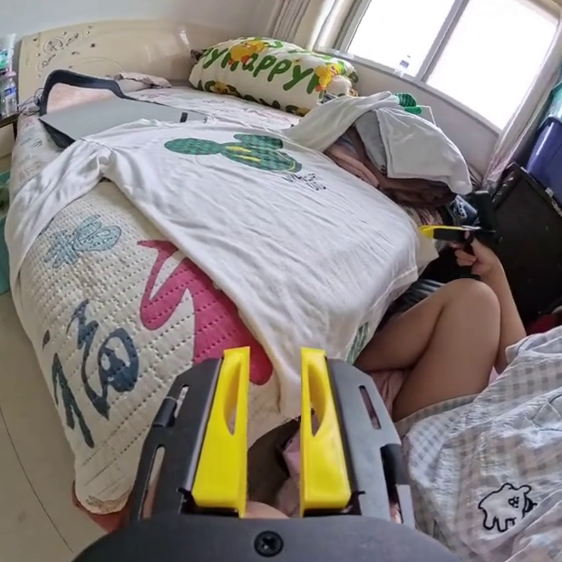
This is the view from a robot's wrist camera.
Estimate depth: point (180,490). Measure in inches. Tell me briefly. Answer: Close to 1.9 inches.
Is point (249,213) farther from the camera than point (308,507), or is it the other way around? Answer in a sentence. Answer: The farther one is point (249,213).
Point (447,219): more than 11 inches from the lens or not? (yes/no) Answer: yes
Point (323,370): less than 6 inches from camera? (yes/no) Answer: yes
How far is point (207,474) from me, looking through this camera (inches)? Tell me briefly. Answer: 2.1 inches.
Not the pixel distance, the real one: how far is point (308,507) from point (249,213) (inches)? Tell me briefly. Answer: Roughly 10.7 inches in a straight line.
